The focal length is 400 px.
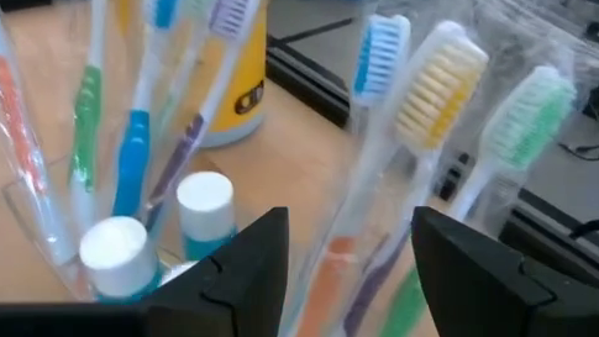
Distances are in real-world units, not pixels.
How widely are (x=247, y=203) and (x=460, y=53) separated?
0.20 metres

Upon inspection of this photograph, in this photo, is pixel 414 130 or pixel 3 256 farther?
pixel 3 256

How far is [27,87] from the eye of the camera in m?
0.36

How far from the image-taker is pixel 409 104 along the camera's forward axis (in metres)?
0.12

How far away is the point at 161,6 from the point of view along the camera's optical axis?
0.14m

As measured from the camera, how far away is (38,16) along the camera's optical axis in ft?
1.53

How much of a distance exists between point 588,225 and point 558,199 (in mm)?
354

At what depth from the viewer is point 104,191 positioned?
19.5 cm

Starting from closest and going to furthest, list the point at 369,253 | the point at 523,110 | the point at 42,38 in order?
1. the point at 523,110
2. the point at 369,253
3. the point at 42,38

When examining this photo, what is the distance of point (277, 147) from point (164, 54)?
0.586 ft

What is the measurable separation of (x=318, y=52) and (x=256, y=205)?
2014mm

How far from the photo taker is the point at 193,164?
30.8 centimetres

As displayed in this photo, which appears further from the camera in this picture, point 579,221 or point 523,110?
point 579,221

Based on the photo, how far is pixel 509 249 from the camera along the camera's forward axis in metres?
0.08

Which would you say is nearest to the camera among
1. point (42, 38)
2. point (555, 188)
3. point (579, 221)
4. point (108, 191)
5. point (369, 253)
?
point (369, 253)

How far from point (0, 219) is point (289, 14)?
8.134 ft

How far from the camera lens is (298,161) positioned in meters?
0.32

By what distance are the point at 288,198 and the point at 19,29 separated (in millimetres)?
381

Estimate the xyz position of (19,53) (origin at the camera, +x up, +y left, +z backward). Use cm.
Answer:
(11.7, 28.4, -40.5)

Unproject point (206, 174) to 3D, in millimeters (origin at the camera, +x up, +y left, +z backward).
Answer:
(-2, 39, -168)

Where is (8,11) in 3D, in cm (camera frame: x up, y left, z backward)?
(18.4, 34.2, -46.8)

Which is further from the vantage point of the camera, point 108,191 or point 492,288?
point 108,191

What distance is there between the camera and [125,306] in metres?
0.04
